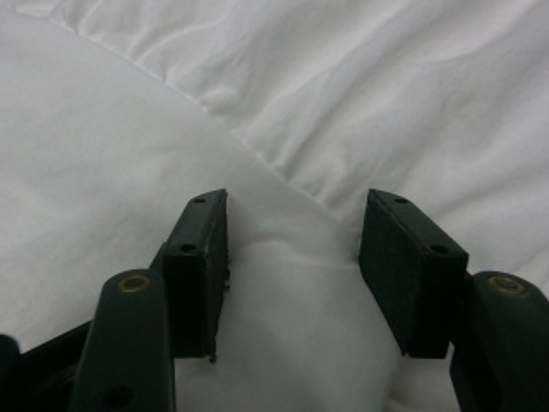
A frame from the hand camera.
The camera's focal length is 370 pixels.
The surface at (30,236) is how far from the camera? Roughly is fine. Answer in a sentence.
In camera coordinates, the surface at (30,236) has a depth of 14 centimeters.

How far into the scene is the surface at (510,170), counting from the camera? Roughly is fine. Answer in a sentence.
The surface at (510,170) lies at roughly 14 centimeters from the camera.

What's the camera's distance to the surface at (364,71)? Roughly is fine. Answer in a sentence.
From the viewpoint of this photo, the surface at (364,71) is 15 centimeters away.

Which is farther from the spot the photo was taken from, the surface at (16,127) or the surface at (95,220)? Answer in a sentence.
Checking the surface at (16,127) against the surface at (95,220), the farther from the camera turns out to be the surface at (16,127).

